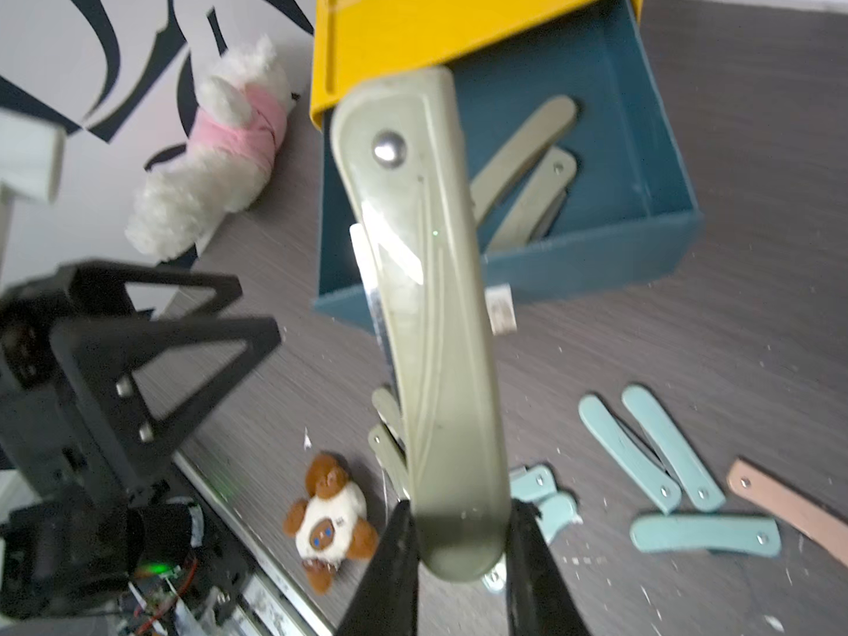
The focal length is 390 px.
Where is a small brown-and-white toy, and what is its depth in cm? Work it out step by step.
Location: (326, 523)
Endpoints: (293, 537), (365, 502)
Span in pixels = √((365 − 293)² + (537 − 502)²) = 80 px
Physical span ≈ 7.5 cm
Depth = focal length × physical span / span in pixels = 390 × 7.5 / 80 = 36.6 cm
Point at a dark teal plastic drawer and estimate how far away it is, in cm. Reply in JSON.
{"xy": [626, 229], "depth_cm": 16.0}
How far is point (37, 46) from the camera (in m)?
0.418
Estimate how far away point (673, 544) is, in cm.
29.2
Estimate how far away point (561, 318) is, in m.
0.378
